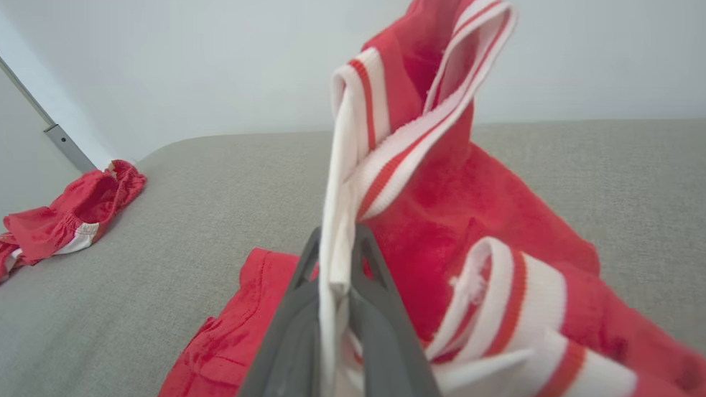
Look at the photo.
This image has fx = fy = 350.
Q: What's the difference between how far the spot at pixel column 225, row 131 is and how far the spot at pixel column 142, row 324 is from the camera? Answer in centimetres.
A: 53.2
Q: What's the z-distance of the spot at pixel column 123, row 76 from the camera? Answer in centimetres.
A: 86.1
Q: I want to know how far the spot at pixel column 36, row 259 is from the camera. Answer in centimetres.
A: 43.3
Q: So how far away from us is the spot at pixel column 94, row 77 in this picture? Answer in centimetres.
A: 91.6
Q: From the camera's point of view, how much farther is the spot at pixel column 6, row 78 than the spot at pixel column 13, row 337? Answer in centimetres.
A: 54.9
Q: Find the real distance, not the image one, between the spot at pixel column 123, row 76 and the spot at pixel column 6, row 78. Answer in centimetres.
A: 35.6
